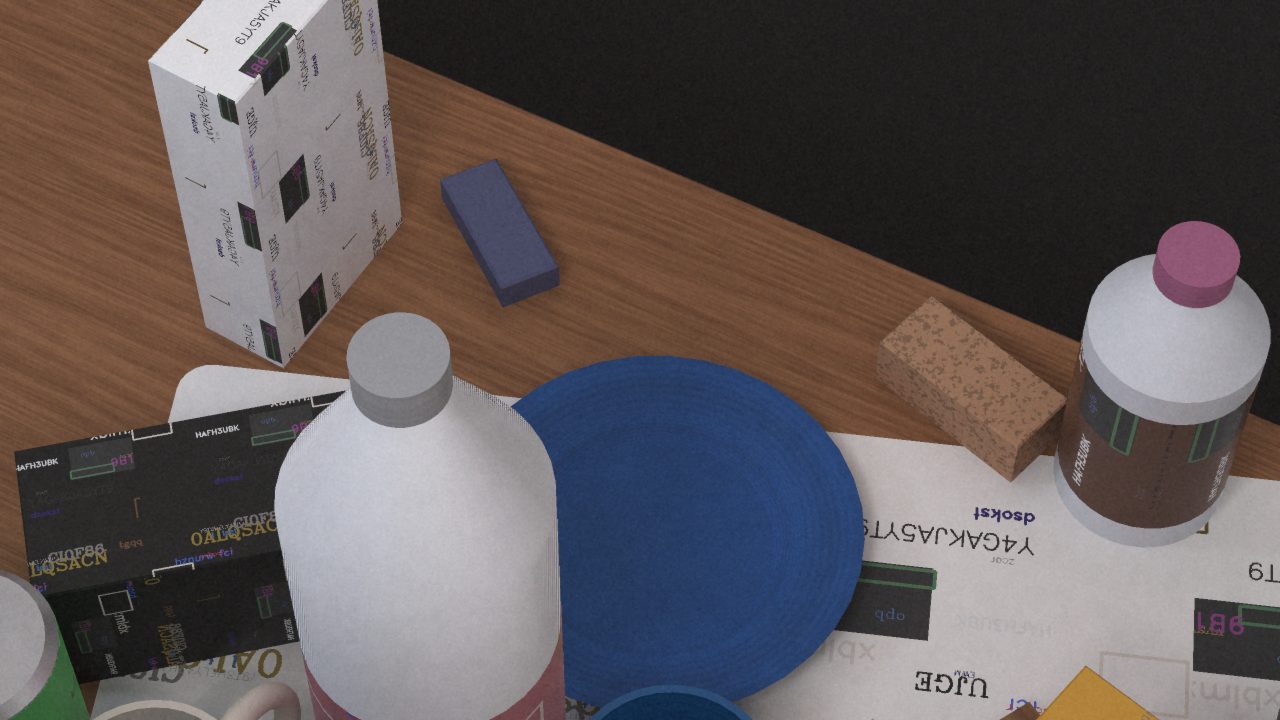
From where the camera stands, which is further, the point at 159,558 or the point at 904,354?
the point at 904,354

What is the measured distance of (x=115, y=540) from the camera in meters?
1.076

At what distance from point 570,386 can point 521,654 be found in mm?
275

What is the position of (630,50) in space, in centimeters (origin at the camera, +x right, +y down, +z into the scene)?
(-0.6, -18.6, 172.9)

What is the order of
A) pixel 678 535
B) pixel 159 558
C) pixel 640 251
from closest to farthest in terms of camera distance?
pixel 159 558 < pixel 678 535 < pixel 640 251

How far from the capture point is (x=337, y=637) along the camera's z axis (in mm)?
898

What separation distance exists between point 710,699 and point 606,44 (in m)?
0.792

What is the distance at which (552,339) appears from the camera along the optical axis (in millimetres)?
1214

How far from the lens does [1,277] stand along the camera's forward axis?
48.48 inches

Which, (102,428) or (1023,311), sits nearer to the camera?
(102,428)

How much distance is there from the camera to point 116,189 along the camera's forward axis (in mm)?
1258

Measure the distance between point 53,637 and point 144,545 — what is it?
0.273 ft

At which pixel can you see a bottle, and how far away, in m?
[1161,390], 1.068 m

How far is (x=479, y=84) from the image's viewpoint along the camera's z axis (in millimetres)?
1836

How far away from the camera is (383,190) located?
1.214 metres

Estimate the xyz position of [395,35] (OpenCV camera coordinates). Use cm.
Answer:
(-15.6, -20.8, 184.0)

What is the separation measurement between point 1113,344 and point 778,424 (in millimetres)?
159

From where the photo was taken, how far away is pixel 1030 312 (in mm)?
1735
